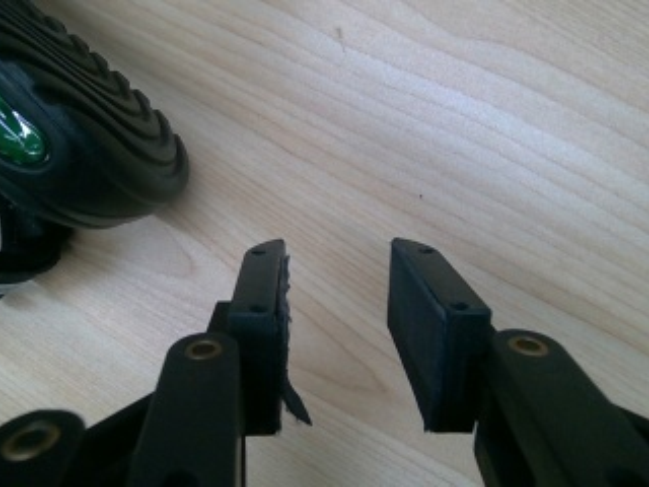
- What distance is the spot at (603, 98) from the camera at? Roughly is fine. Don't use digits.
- sixteen centimetres
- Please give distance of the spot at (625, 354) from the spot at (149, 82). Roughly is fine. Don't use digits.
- twenty centimetres
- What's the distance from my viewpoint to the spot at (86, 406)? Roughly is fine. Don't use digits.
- sixteen centimetres
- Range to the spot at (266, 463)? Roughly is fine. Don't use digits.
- fifteen centimetres
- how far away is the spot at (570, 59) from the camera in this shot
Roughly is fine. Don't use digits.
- sixteen centimetres
